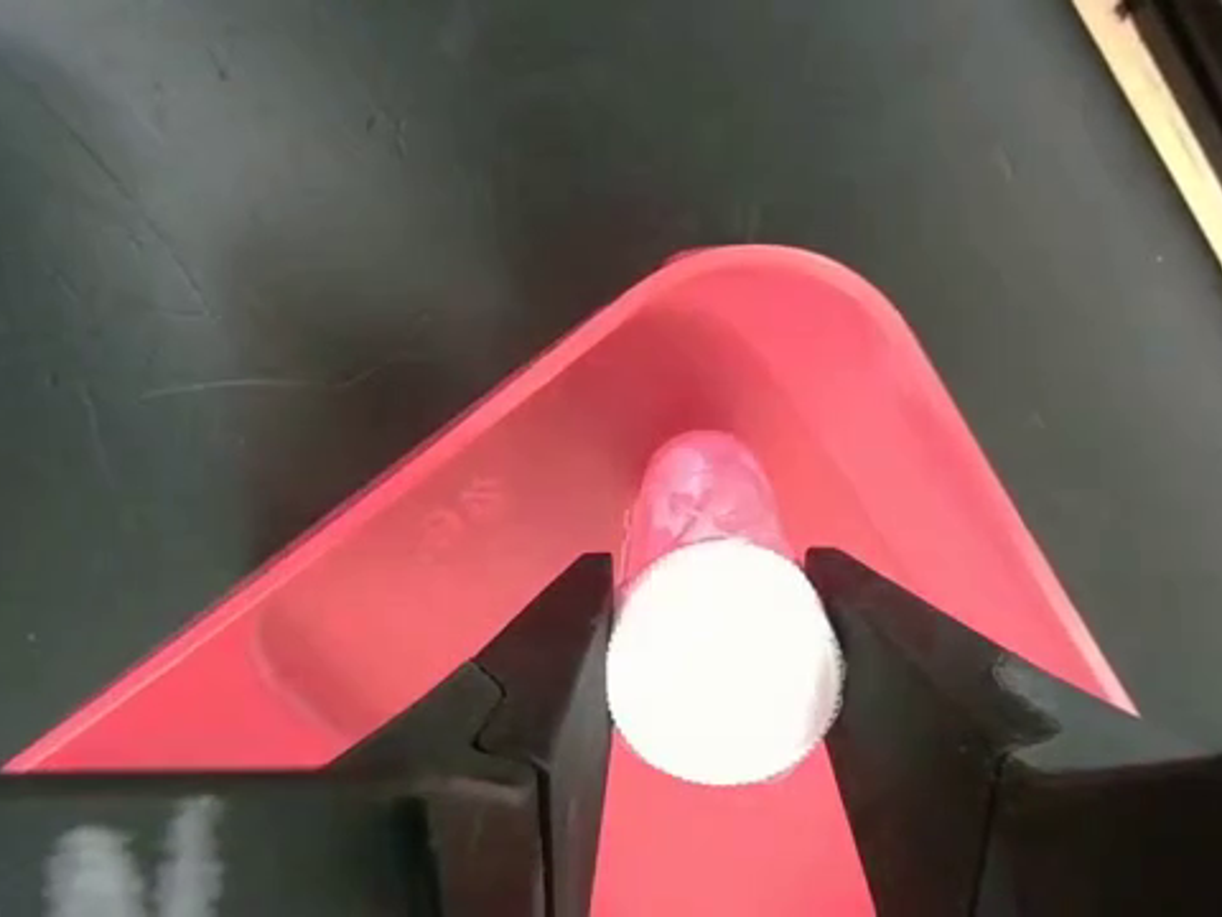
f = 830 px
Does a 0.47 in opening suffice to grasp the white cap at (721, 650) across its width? no
